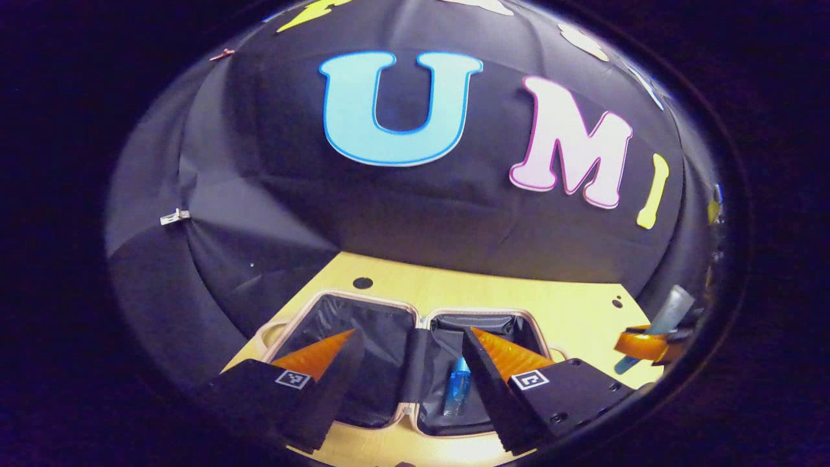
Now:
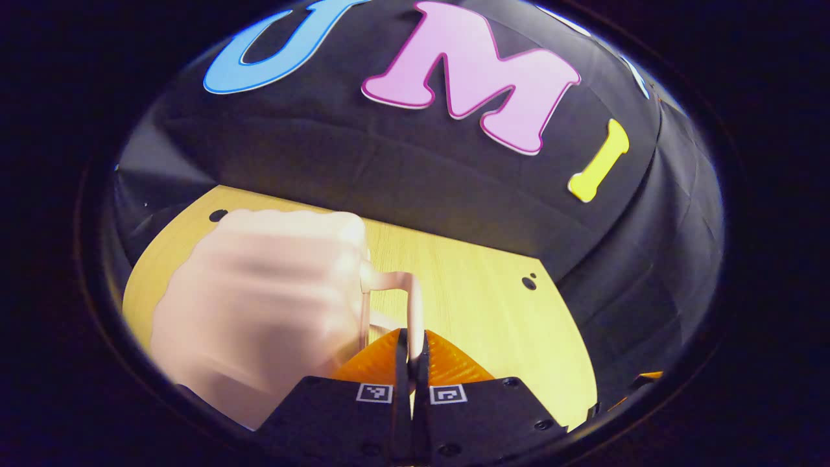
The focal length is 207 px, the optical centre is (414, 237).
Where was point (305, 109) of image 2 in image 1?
[461, 190]
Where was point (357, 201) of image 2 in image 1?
[493, 264]
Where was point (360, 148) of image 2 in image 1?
[504, 222]
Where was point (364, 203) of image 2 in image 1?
[499, 265]
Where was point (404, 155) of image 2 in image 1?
[535, 225]
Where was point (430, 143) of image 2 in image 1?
[551, 213]
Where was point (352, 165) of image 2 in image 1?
[496, 235]
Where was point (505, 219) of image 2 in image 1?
[598, 260]
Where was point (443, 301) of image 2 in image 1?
[568, 332]
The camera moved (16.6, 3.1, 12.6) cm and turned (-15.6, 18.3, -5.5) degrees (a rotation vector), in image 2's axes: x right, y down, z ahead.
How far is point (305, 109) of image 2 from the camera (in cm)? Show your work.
In image 1: (461, 190)
Lens distortion: too large to triangulate
Depth ≈ 24.8 cm
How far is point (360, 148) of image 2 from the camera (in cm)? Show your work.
In image 1: (504, 222)
Lens distortion: too large to triangulate
Depth ≈ 33.2 cm
